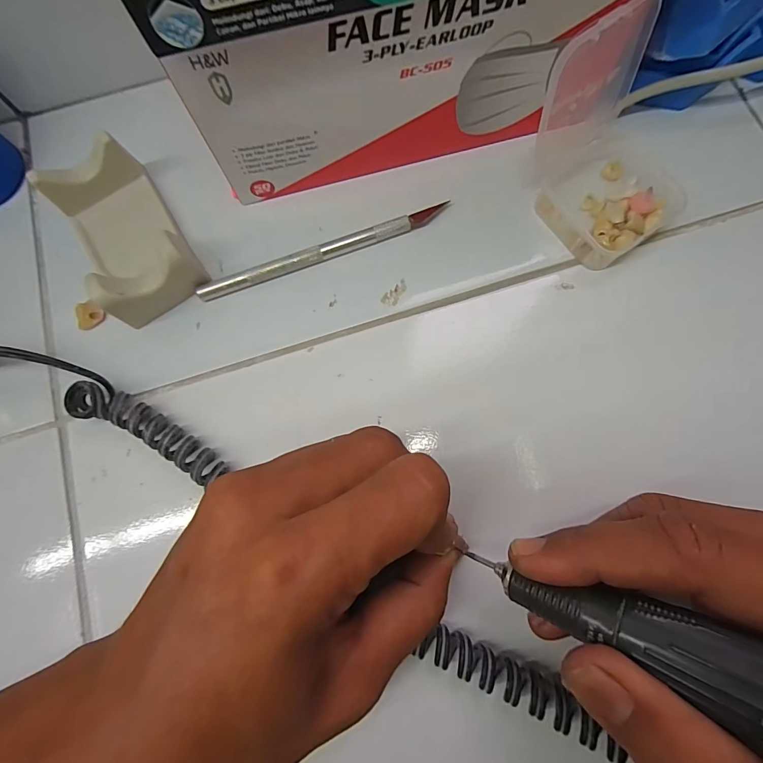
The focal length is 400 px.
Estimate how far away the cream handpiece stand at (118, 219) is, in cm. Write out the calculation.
Opposite edges: (47, 170), (142, 328)
Actual size parallel to the image plane ≈ 9.1 cm
Size in pixels = √((142 − 47)² + (328 − 170)²) = 184 px
Depth = focal length × actual size / size in pixels = 400 × 9.1 / 184 = 19.8 cm
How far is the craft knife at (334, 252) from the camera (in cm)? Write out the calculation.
Opposite edges: (197, 295), (441, 211)
Actual size parallel to the image plane ≈ 13.5 cm
Size in pixels = √((441 − 197)² + (295 − 211)²) = 258 px
Depth = focal length × actual size / size in pixels = 400 × 13.5 / 258 = 20.9 cm
